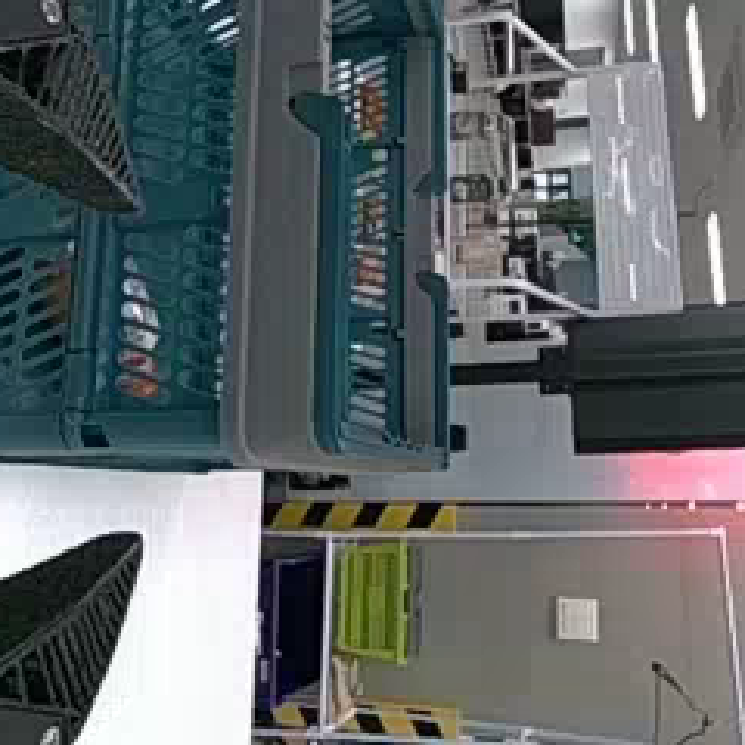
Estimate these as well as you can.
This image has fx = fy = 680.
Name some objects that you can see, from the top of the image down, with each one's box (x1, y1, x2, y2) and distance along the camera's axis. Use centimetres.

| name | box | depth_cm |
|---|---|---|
| teal plastic crate | [224, 0, 447, 472] | 31.1 |
| black metal post | [453, 360, 543, 388] | 152.4 |
| green plastic bin | [335, 543, 410, 664] | 194.0 |

